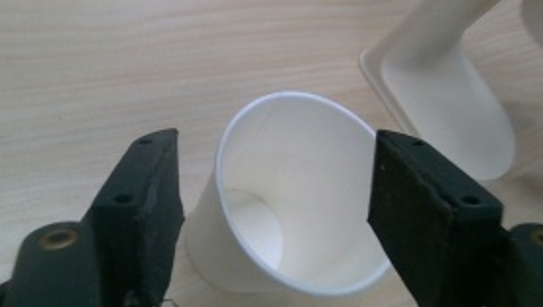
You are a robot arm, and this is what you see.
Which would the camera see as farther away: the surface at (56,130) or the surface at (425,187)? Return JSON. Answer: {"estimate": "surface at (56,130)"}
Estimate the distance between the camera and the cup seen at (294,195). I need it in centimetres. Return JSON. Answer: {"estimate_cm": 22.7}
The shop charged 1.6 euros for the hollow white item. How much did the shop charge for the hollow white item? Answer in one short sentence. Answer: The shop charged 1.6 euros for it.
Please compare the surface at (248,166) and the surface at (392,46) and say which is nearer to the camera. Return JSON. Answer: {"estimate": "surface at (248,166)"}
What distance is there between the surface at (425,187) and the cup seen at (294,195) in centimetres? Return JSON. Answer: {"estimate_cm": 14.6}
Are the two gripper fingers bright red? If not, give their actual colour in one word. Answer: Black
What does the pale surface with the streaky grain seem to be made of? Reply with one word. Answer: Wood
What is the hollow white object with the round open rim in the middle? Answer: An empty white cup
